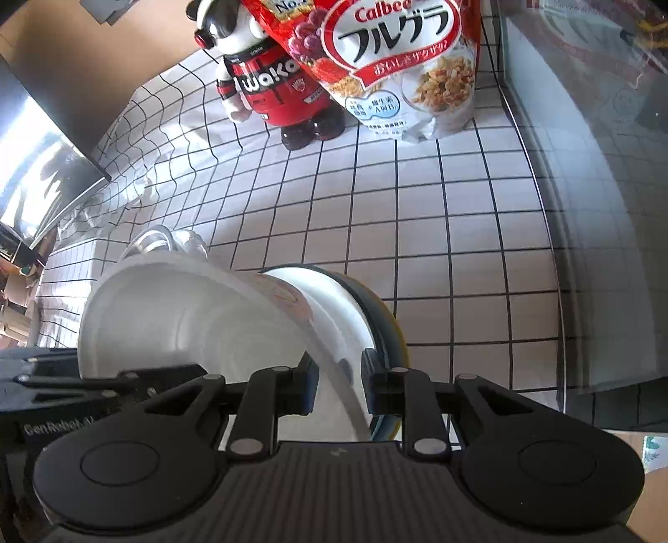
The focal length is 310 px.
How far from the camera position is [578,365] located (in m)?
0.15

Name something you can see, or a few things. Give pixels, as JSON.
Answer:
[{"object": "blue-rimmed dish", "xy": [378, 322]}, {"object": "dark shiny panel", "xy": [38, 159]}]

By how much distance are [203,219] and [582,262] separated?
0.43 metres

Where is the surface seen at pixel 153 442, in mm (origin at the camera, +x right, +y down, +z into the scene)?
(-38, 33, 49)

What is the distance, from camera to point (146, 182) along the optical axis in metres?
0.49

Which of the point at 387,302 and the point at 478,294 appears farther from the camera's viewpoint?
the point at 387,302

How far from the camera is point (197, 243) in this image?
0.32 metres

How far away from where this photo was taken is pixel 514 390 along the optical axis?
0.19 meters

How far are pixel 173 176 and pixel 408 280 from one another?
44.0 cm

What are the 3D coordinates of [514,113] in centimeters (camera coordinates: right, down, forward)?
(18.5, -17.7, 25.4)

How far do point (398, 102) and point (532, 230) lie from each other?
17.5 centimetres

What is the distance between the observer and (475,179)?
27.3cm

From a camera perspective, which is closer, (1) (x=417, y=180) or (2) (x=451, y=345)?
(2) (x=451, y=345)

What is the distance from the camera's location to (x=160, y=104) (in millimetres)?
418

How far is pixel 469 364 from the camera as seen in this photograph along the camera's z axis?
0.708ft

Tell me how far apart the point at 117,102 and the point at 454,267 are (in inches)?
24.59

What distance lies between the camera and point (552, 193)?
0.20 m

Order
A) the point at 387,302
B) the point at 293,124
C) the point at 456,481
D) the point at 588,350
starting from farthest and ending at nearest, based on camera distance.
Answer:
the point at 293,124 → the point at 387,302 → the point at 588,350 → the point at 456,481
